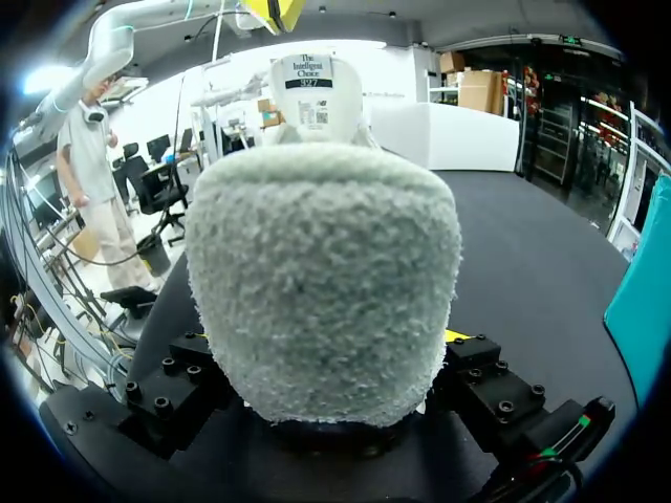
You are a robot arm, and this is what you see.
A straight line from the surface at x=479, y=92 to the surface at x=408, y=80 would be 6 ft long.
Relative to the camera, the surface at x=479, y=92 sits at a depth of 7 ft.
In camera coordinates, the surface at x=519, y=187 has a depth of 1 ft.
